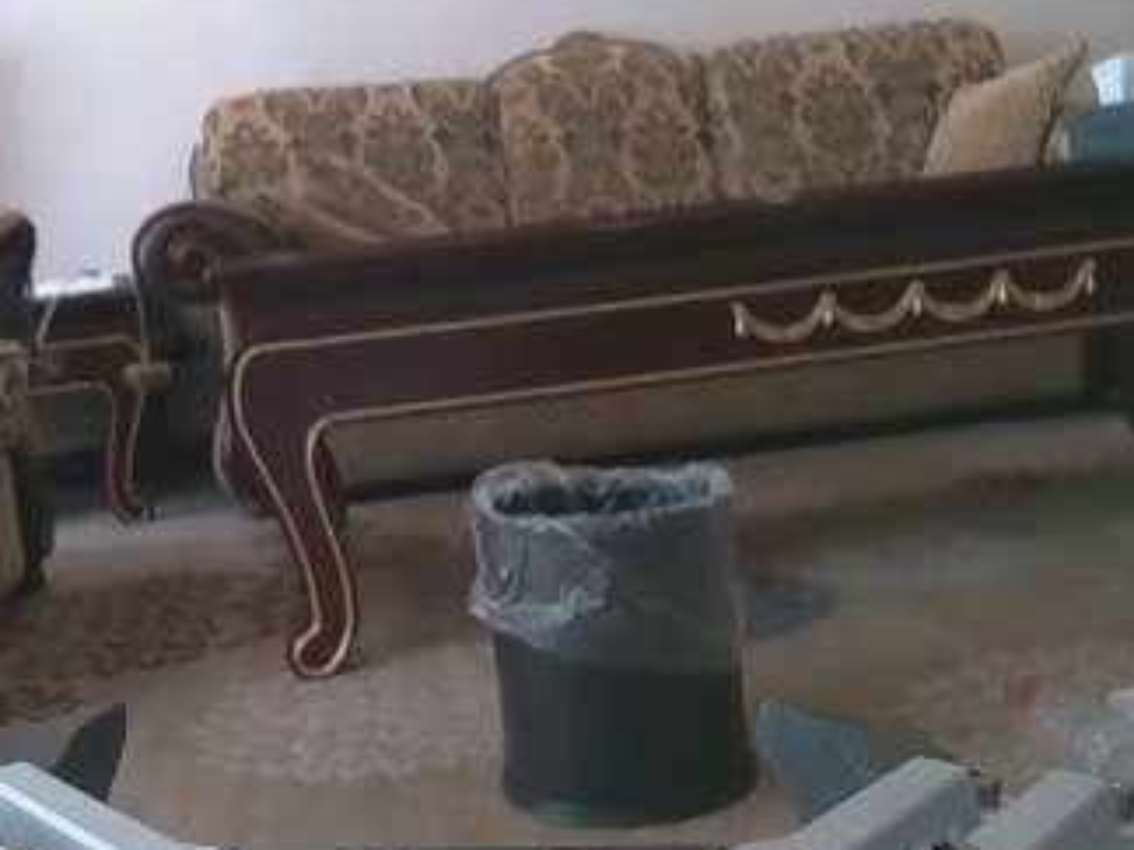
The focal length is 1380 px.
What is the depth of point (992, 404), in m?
2.885
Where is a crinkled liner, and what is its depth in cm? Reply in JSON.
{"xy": [610, 568], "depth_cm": 110.8}
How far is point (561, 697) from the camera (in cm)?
114.5
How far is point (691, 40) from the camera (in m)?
3.732
